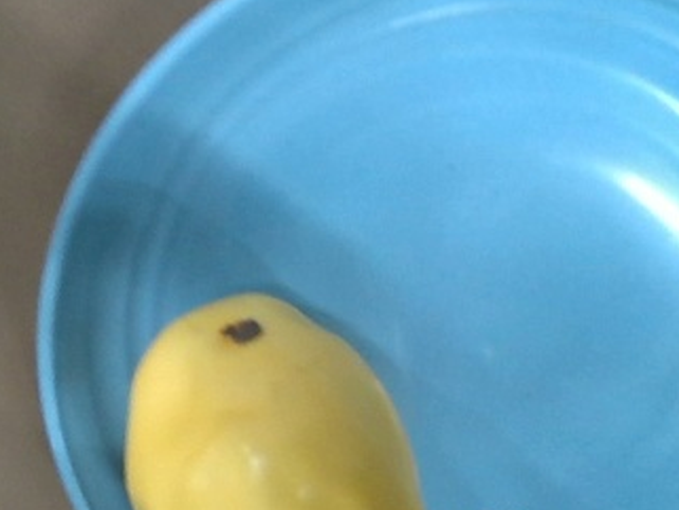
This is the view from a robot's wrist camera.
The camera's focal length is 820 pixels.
(1) Pixel x=356, y=443 further away than pixel x=98, y=267?
Solution: No.
(2) What's the z-distance of the yellow potato @ x=282, y=496 from the camera? Round it.
Solution: Around 6 in.
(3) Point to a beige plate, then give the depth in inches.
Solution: Beige plate not visible.
